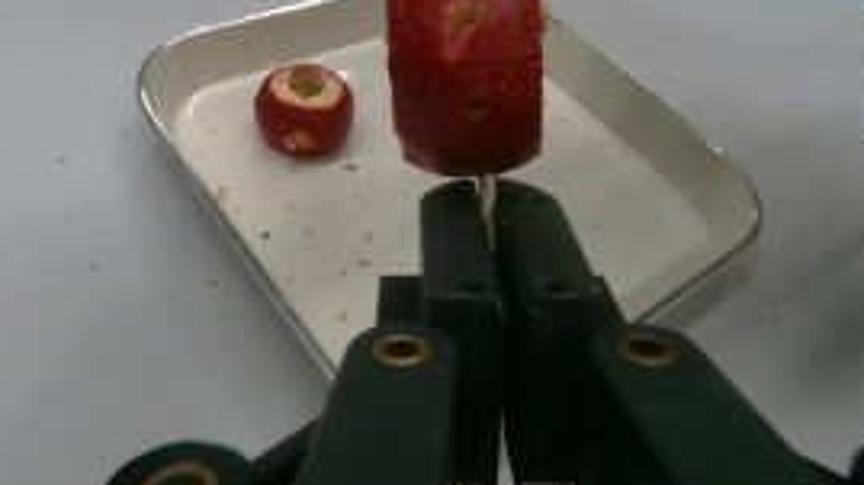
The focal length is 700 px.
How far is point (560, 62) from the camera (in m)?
0.26
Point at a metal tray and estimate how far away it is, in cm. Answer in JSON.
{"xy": [653, 194], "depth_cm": 22.9}
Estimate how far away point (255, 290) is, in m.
0.18
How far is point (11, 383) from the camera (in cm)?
15.1
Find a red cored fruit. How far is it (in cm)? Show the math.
Pixel: (303, 97)
Endpoints: (255, 110), (351, 110)
Span in pixels = 351 - 255 = 96 px
Physical span ≈ 2.8 cm
Depth = focal length * physical span / span in pixels = 700 * 2.8 / 96 = 20.4 cm
